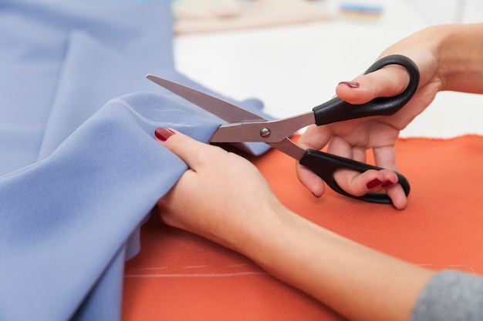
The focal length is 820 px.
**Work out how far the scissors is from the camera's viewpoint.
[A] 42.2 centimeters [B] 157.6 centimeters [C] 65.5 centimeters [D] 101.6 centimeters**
[C] 65.5 centimeters

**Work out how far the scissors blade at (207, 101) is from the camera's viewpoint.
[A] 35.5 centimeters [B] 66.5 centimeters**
[B] 66.5 centimeters

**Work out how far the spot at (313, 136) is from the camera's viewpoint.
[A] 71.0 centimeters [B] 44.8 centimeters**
[A] 71.0 centimeters

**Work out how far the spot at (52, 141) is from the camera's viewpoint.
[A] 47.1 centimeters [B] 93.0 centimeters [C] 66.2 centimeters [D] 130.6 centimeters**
[C] 66.2 centimeters

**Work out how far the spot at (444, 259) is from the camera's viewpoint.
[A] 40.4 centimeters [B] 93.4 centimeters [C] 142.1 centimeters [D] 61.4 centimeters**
[D] 61.4 centimeters

